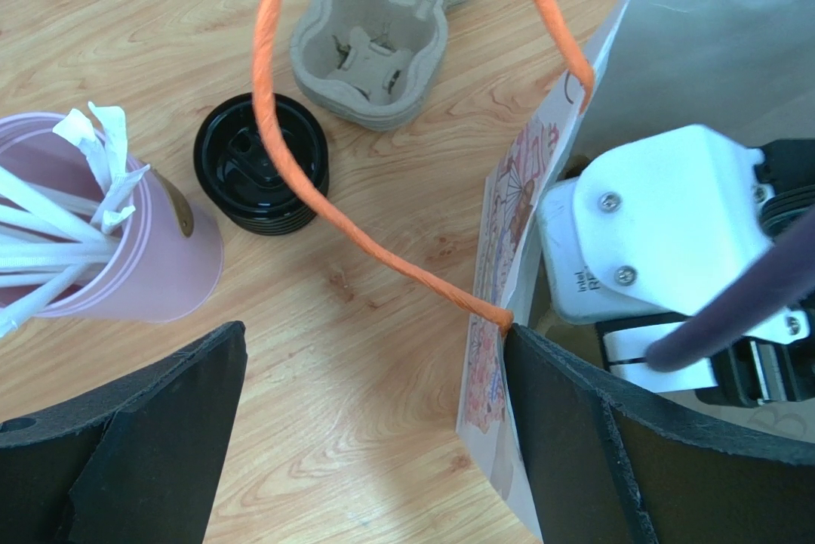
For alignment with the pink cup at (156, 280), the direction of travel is left.
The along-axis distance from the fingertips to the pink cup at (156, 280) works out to 4.2 in.
